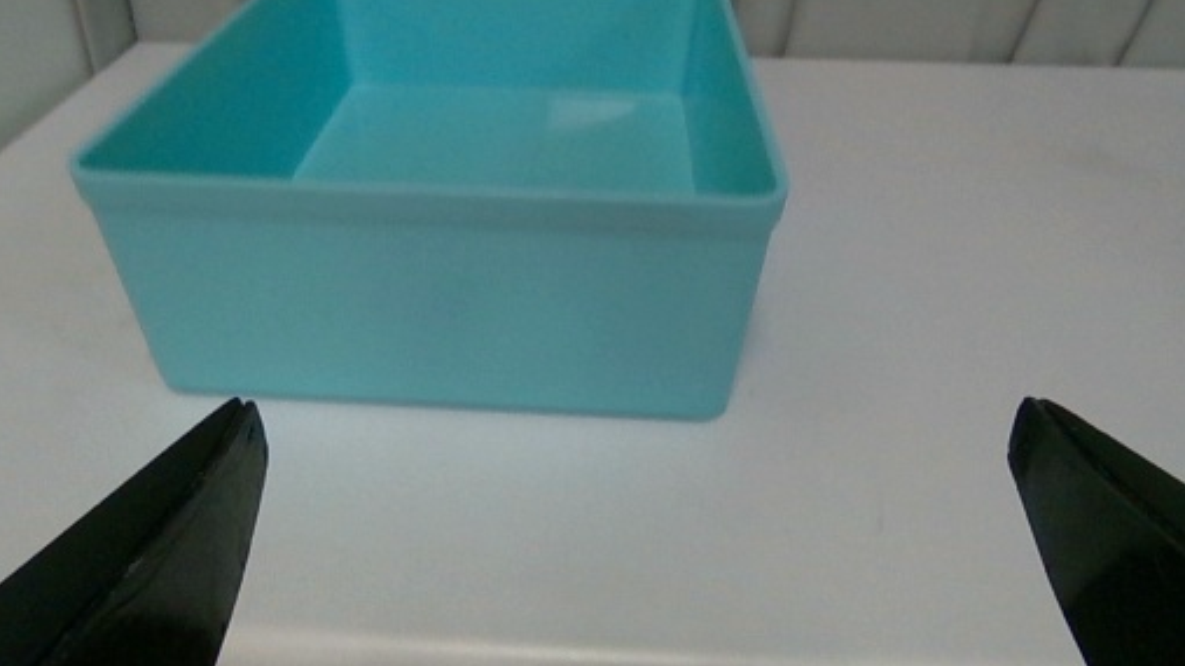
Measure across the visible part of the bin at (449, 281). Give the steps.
Physical span ≈ 24.8 cm
Edges: (86, 150), (786, 186)
Apparent span = sqrt((786 - 86)^2 + (186 - 150)^2) = 701 px
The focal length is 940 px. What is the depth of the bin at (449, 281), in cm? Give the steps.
Depth = focal length * physical span / apparent span = 940 * 24.8 / 701 = 33.3 cm
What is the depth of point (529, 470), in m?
0.359
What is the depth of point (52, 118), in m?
0.639
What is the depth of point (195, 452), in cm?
8.9
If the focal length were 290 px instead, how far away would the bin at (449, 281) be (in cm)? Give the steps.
Depth = focal length * physical span / apparent span = 290 * 24.8 / 701 = 10.3 cm
